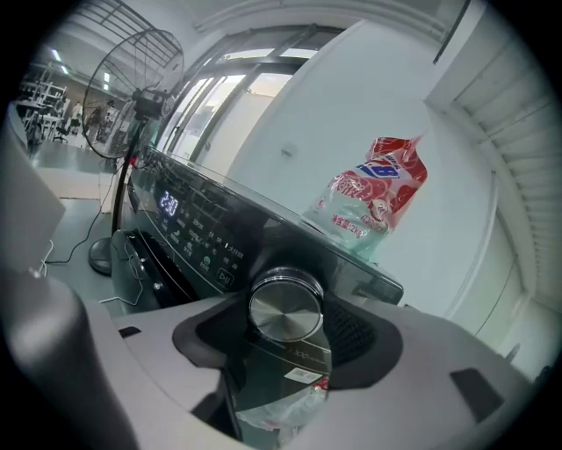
Input: How far back from the lens is the spot at pixel <234, 176>?
Output: The camera is 1.017 metres from the spot at pixel <234, 176>.
Input: depth from camera for the spot at pixel <186, 269>
Output: Looks like 0.128 metres.
Input: In this image, which is closer: the black washing machine at pixel <190, 223> or the spot at pixel <237, 134>? If it isn't there, say "n/a".
Output: The closer one is the black washing machine at pixel <190, 223>.
